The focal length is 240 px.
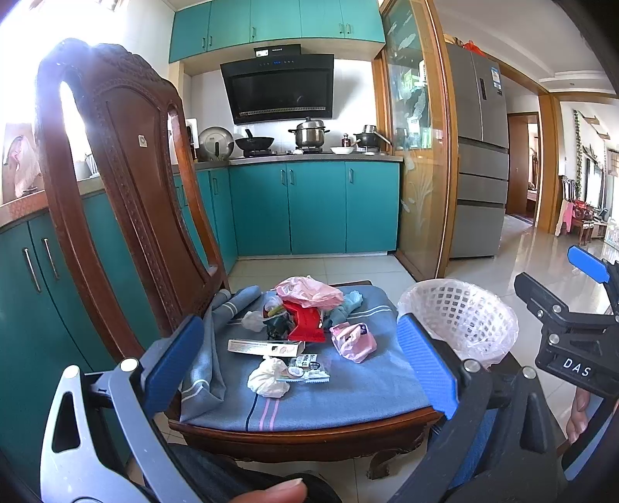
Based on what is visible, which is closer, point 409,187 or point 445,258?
point 445,258

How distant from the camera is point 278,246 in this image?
1.829 m

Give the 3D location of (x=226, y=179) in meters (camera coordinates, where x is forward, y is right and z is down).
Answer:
(1.576, -0.518, -0.489)

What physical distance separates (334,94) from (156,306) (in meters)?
2.246

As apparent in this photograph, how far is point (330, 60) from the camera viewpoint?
55.15 inches

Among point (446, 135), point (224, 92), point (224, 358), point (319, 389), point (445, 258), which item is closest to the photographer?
point (319, 389)

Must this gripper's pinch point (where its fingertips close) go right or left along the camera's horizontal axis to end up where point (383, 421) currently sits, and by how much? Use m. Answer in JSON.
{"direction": "right", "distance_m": 0.120}

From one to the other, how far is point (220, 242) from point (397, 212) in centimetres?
132.0

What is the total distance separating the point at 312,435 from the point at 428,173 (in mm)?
1427

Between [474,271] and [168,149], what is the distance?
198.8 centimetres

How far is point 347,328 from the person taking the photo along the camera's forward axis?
0.386 meters

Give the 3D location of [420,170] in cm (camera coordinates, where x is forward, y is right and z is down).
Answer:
(134.6, 78.3, -51.1)

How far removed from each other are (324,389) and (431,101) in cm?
147.2

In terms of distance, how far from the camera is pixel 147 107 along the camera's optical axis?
1.069 feet

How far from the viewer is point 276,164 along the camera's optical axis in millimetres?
1609

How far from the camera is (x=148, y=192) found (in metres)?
0.330

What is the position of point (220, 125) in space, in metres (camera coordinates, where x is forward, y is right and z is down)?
(1.957, -0.757, -1.180)

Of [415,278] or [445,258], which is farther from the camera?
[415,278]

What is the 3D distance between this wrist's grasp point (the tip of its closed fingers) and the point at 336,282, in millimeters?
1416

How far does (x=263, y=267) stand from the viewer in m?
1.749

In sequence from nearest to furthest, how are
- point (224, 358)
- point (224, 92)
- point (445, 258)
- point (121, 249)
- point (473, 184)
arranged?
1. point (224, 358)
2. point (121, 249)
3. point (445, 258)
4. point (473, 184)
5. point (224, 92)

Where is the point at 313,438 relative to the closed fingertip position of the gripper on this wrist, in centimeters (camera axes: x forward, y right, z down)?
(12.2, 1.9, 22.8)

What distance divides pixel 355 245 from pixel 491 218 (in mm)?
1242

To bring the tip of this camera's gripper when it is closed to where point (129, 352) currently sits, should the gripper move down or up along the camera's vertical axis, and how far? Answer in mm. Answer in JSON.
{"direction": "down", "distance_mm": 90}

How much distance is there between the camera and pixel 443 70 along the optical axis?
791 mm

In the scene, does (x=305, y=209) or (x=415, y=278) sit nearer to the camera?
(x=415, y=278)

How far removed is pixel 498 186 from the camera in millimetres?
1414
